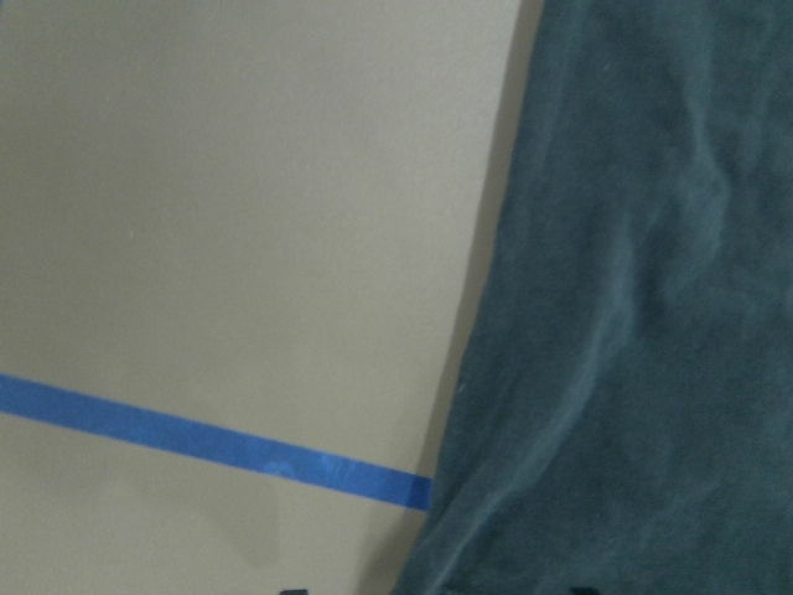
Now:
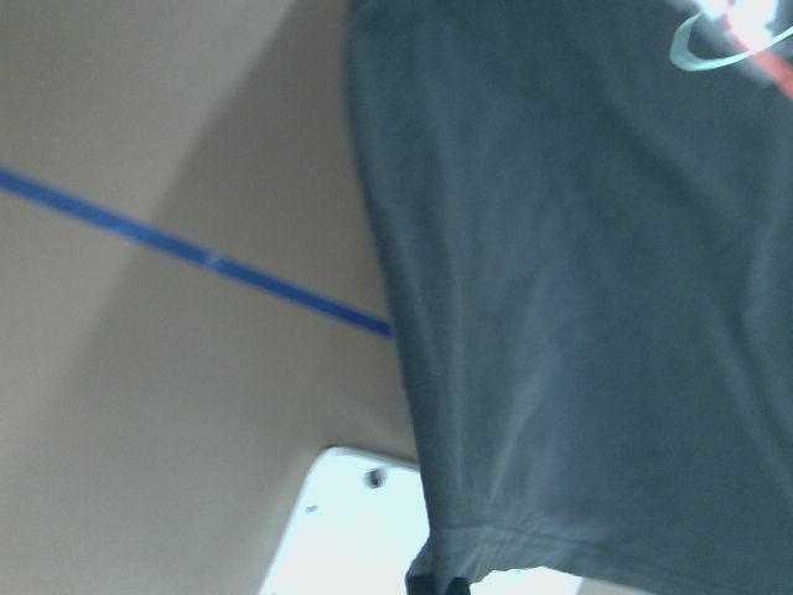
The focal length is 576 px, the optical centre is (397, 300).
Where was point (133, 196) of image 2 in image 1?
[302, 391]
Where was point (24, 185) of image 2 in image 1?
[118, 403]
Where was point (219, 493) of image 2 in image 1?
out of view
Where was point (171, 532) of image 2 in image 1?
out of view
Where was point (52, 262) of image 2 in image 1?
[175, 534]
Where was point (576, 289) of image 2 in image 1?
out of view
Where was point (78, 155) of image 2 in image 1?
[205, 334]
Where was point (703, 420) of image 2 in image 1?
out of view
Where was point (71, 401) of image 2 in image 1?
out of view
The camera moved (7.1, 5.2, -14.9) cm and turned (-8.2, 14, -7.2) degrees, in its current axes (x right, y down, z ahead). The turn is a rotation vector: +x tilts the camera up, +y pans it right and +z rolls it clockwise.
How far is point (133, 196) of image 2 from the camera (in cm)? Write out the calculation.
Match in image 1: (302, 391)
Lens distortion: small
Without the rotation = (302, 391) rotated by (8.2, -14, 7.2) degrees = (144, 289)
Disparity in y = 289 - 196 = 93 px
Pixels from centre = 289 - 300 = -11 px
Depth = (focal length * move down - pixels from centre * move ahead) / disparity = (576 * 5.2 - (-11) * (-14.9)) / 93 = (2995.2 - 163.9) / 93 = 2831.3 / 93 = 30.4 cm
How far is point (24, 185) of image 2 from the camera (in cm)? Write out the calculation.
Match in image 1: (118, 403)
Lens distortion: small
Without the rotation = (118, 403) rotated by (8.2, -14, 7.2) degrees = (-86, 279)
Disparity in x = -86 - 24 = -110 px
Pixels from centre = -86 - 397 = -483 px
Depth = (focal length * move right - pixels from centre * move ahead) / disparity = (576 * 7.1 - (-483) * (-14.9)) / (-110) = (4089.6 - 7196.7) / (-110) = -3107.1 / (-110) = 28.2 cm
